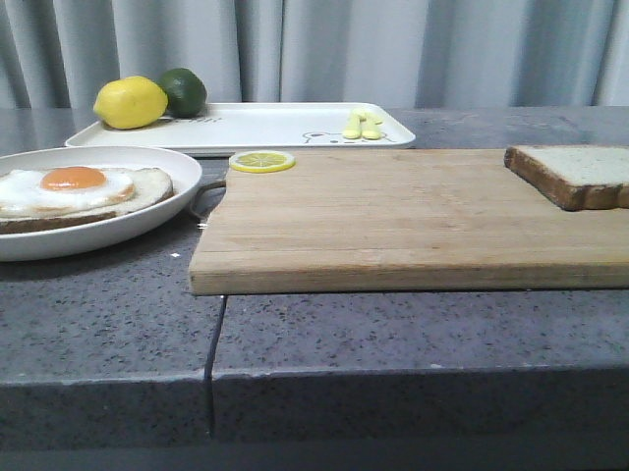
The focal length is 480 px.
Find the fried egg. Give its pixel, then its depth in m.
(65, 186), 0.333 m
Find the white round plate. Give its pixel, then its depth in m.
(86, 236), 0.276 m
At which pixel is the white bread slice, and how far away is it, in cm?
(574, 186), 32.1 cm
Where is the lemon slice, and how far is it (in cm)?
(281, 161), 41.4 cm
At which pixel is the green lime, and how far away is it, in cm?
(188, 93), 65.7 cm
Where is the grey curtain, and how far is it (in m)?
(55, 54), 0.853 m
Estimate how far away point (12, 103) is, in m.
0.775
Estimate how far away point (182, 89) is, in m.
0.654
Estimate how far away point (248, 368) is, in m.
0.206
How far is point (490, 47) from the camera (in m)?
0.809
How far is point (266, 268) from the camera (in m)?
0.256
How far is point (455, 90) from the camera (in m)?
0.872
